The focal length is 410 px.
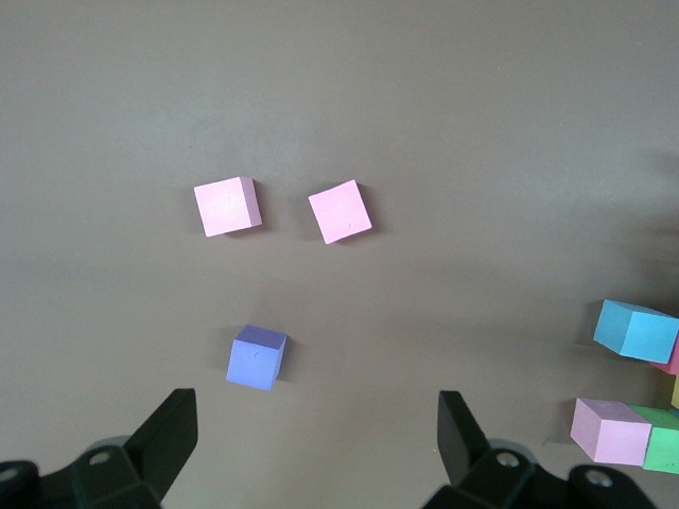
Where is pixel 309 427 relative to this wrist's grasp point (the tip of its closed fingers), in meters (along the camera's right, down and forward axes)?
(-0.039, 0.187, 0.441)

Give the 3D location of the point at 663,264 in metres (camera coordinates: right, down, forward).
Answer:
(0.433, 0.007, 0.550)

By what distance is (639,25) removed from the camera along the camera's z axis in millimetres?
511

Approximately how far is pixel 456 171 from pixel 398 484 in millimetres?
463

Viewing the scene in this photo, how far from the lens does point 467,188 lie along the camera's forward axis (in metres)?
0.547

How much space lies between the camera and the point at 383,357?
1.919 ft

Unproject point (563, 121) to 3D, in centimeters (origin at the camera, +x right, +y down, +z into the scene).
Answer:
(28.7, -17.9, 53.0)

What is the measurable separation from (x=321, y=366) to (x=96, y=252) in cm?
36.1

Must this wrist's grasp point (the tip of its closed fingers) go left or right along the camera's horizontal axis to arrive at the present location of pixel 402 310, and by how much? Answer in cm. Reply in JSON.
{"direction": "right", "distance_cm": 9.4}

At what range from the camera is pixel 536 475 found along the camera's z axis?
102 millimetres

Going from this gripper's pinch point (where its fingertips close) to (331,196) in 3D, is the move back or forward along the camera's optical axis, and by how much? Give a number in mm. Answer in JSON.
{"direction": "forward", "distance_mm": 335}

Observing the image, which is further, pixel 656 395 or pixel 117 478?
pixel 656 395

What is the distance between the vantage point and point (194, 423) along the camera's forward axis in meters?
0.155

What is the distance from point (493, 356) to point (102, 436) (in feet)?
1.954

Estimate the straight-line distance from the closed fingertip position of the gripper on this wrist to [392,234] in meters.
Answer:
0.414

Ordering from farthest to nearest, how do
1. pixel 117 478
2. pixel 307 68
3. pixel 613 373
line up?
1. pixel 613 373
2. pixel 307 68
3. pixel 117 478

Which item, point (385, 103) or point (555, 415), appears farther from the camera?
point (555, 415)

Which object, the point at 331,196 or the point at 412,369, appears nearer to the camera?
the point at 331,196

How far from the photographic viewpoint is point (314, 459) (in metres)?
0.612

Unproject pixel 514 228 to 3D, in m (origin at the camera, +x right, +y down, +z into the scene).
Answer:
(0.230, -0.041, 0.552)

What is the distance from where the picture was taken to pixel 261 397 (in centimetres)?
60.2

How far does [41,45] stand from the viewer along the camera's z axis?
0.544 metres

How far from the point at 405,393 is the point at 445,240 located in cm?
22.7

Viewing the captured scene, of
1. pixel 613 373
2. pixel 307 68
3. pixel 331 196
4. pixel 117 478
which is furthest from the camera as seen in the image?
pixel 613 373

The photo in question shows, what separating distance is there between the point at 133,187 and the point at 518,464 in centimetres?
59.2

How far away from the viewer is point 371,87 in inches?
21.06

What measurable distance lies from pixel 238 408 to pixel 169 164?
363 millimetres
